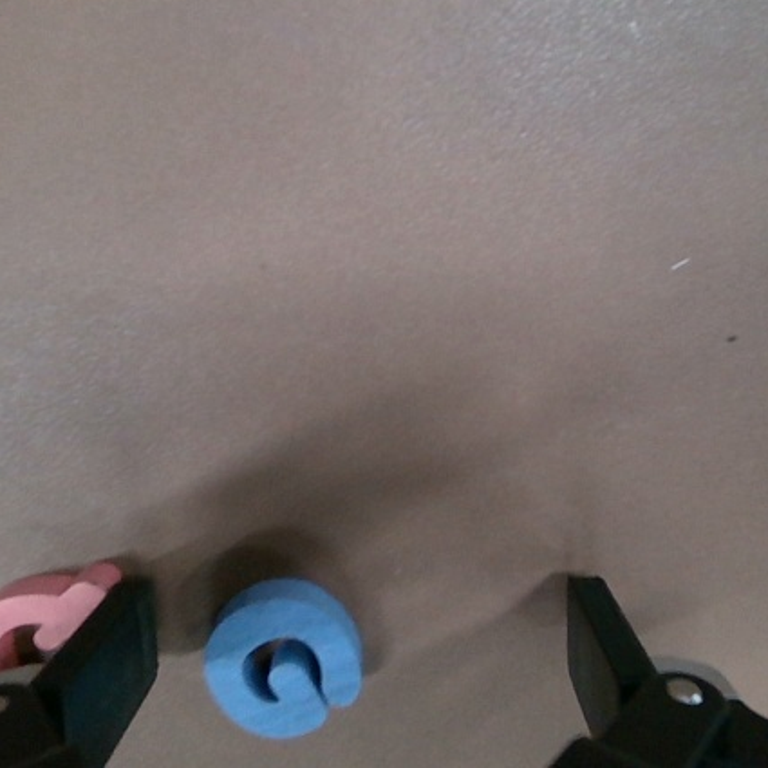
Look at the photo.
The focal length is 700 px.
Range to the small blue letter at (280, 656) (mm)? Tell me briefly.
The small blue letter at (280, 656) lies at roughly 141 mm from the camera.
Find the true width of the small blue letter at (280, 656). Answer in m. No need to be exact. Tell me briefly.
The small blue letter at (280, 656) is roughly 0.03 m across.
